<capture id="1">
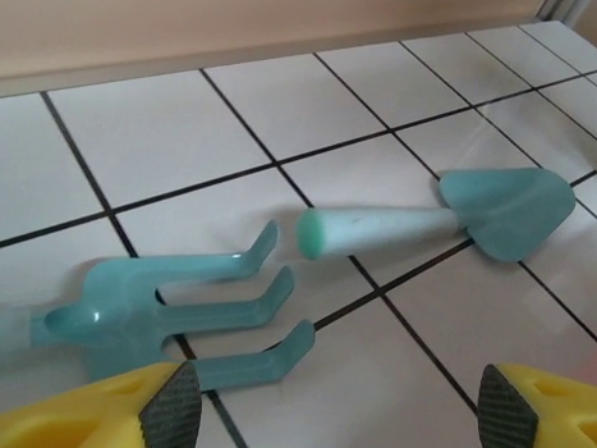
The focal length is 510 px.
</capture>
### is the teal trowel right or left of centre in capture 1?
right

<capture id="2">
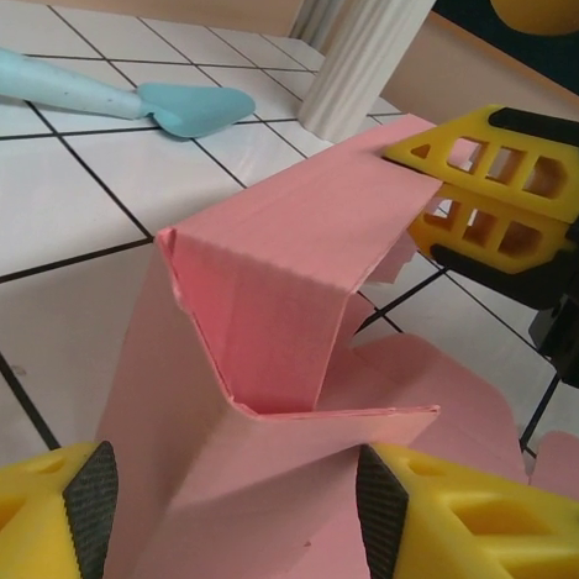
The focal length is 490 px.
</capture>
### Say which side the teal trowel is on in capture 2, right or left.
left

